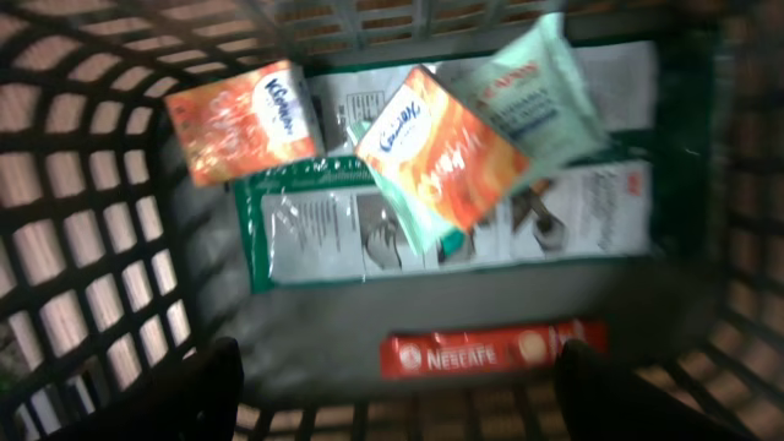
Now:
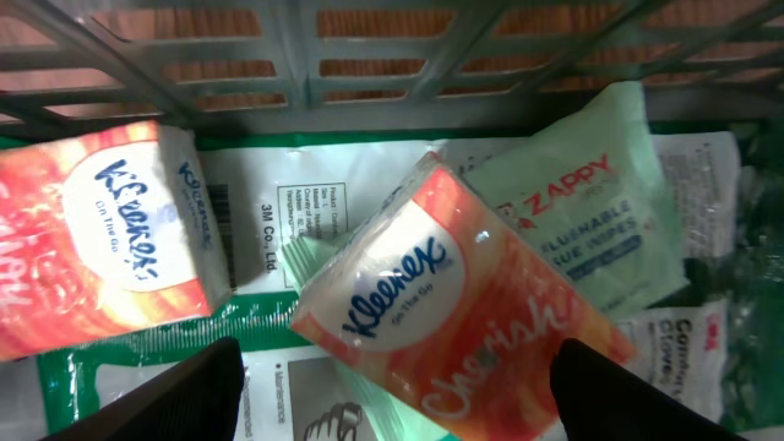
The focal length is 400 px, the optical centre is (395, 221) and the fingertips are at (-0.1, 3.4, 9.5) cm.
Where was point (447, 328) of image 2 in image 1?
[425, 147]
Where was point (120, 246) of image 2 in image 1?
[276, 120]
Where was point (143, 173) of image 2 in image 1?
[285, 84]
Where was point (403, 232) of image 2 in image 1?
[399, 102]
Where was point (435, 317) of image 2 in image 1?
[418, 142]
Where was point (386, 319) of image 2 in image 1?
[395, 143]
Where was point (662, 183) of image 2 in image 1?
[576, 77]
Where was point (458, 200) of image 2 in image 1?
[425, 82]
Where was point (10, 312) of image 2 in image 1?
[233, 153]
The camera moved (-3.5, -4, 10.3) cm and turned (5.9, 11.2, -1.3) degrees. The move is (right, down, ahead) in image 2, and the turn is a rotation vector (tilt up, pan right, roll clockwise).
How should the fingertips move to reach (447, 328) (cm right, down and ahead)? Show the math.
In image 1: (425, 147)
Lens distortion: small
With the camera's turn undone = (425, 147) rotated by (-5.9, -11.2, 1.3) degrees = (348, 189)
Disparity in y = 189 - 328 = -139 px
Pixels from centre = 189 - 221 = -32 px
Depth = (focal length * move down - pixels from centre * move ahead) / disparity = (400 * (-4) - (-32) * 10.3) / (-139) = (-1600 - (-329.6)) / (-139) = -1270.4 / (-139) = 9.1 cm
Right of the camera = (x - centre x) * depth / focal length = (447 - 395) * 9.1 / 400 = 1.2 cm
Down from the camera = (y - centre y) * depth / focal length = (328 - 221) * 9.1 / 400 = 2.4 cm
From the fingertips = (right, down, depth) - fingertips = (1.2, 2.4, 9.1) - (-0.1, 3.4, 9.5) = (1.3, -1.0, -0.4) cm
Would the fingertips close on that exact spot? maybe
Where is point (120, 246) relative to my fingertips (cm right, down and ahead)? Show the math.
In image 1: (276, 120)
Lens distortion: small
With the camera's turn undone = (276, 120) rotated by (-5.9, -11.2, 1.3) degrees = (190, 153)
Disparity in y = 153 - 246 = -93 px
Pixels from centre = 153 - 221 = -68 px
Depth = (focal length * move down - pixels from centre * move ahead) / disparity = (400 * (-4) - (-68) * 10.3) / (-93) = (-1600 - (-700.4)) / (-93) = -899.6 / (-93) = 9.7 cm
Right of the camera = (x - centre x) * depth / focal length = (120 - 395) * 9.7 / 400 = -6.7 cm
Down from the camera = (y - centre y) * depth / focal length = (246 - 221) * 9.7 / 400 = 0.6 cm
From the fingertips = (right, down, depth) - fingertips = (-6.7, 0.6, 9.7) - (-0.1, 3.4, 9.5) = (-6.6, -2.8, 0.2) cm
Would the fingertips close on that exact spot? no
